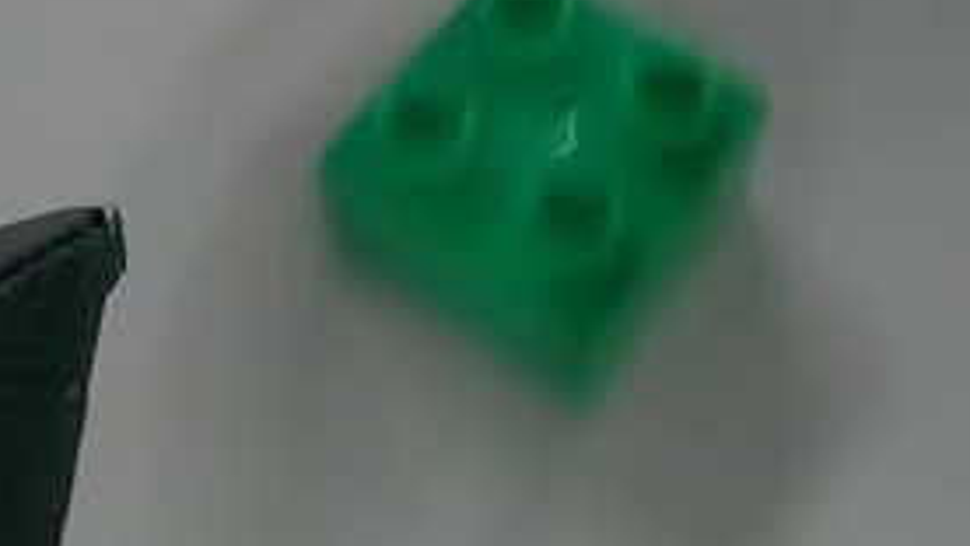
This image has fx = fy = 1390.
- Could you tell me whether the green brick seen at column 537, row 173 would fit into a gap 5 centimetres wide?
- yes
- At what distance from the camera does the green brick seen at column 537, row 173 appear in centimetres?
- 13.0 centimetres
